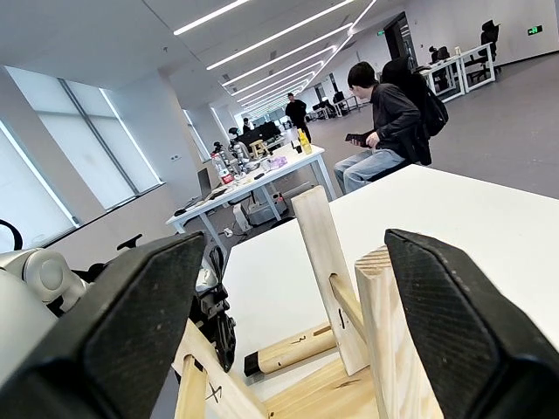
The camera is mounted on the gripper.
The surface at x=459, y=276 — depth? I'd estimate 2.5 in.
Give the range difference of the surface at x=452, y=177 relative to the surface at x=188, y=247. By about 24.1 in.
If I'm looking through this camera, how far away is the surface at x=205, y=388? Estimated at 10.4 in.
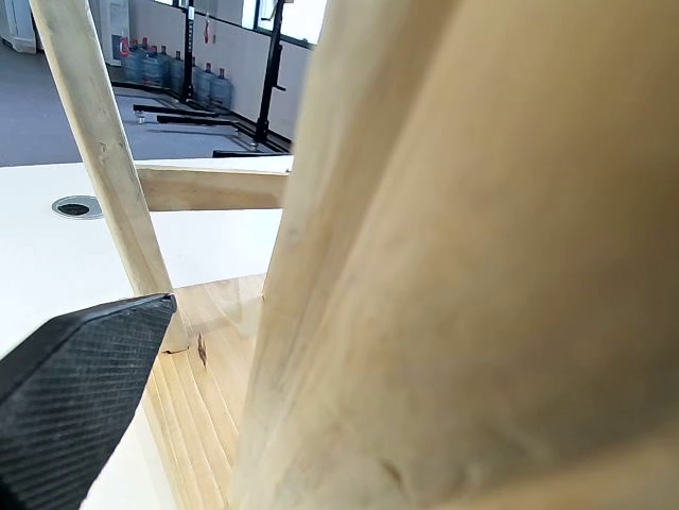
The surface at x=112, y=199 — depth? I'd estimate 6.0 in.
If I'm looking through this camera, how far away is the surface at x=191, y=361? Estimated at 8.4 in.
